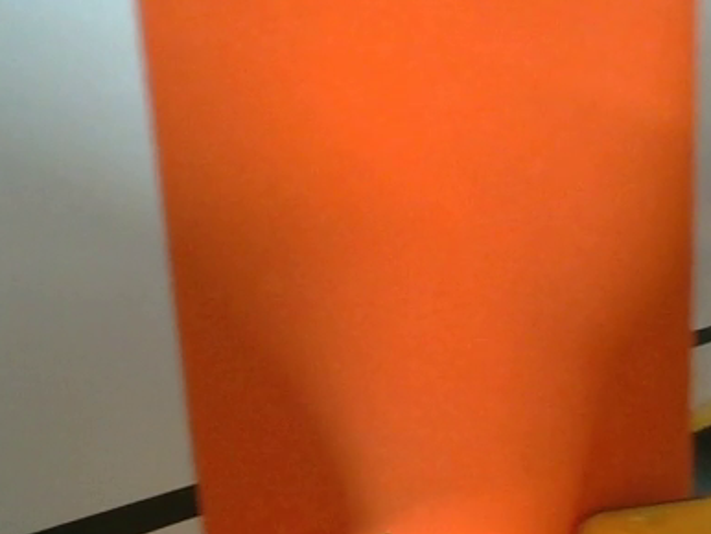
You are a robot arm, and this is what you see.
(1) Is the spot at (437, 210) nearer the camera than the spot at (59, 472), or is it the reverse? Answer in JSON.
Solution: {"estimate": "spot at (59, 472)"}
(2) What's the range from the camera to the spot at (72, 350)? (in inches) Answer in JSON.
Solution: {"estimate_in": 3.0}
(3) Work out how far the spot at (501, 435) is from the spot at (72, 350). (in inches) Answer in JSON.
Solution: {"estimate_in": 2.7}
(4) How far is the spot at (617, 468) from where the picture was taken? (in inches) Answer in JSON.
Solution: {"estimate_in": 5.1}
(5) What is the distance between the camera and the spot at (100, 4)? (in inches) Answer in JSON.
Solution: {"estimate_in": 3.0}
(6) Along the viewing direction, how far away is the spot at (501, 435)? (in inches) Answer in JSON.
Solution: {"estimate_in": 4.6}
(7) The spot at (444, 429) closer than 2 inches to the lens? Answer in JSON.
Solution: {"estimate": false}
